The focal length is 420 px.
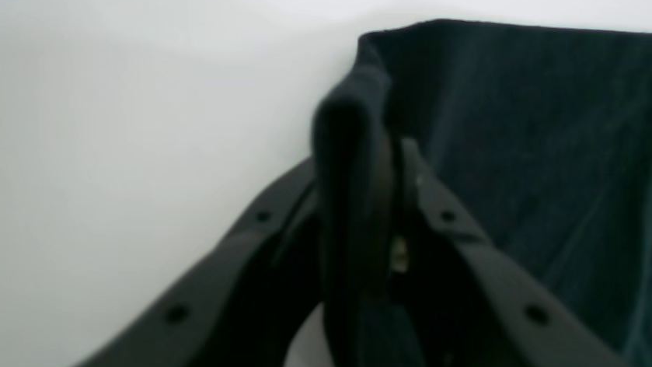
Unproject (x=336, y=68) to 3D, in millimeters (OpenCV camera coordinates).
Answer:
(3, -33, 121)

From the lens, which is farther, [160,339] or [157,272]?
[157,272]

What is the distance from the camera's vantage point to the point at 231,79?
111 mm

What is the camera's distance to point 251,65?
0.112 m

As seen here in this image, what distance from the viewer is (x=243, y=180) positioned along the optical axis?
113mm

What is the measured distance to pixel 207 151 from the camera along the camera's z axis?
0.110 m

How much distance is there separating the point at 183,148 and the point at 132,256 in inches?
1.12

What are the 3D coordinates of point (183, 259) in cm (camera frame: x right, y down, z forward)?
(-3.5, 1.9, 11.0)

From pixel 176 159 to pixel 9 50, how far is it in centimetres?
4.0

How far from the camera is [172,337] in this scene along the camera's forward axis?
6.0 cm

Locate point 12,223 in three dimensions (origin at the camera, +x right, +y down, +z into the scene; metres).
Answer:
(-0.068, 0.009, 0.097)

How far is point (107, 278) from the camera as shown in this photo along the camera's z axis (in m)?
0.104

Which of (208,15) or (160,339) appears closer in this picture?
(160,339)

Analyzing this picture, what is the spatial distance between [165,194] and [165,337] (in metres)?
0.053

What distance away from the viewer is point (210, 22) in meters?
0.108

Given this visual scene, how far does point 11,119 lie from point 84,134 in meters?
0.014

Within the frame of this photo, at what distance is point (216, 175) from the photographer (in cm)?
11.1

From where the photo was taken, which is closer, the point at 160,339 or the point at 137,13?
the point at 160,339

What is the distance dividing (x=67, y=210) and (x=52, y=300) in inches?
0.81

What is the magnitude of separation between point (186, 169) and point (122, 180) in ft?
0.047

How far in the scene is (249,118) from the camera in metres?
0.113
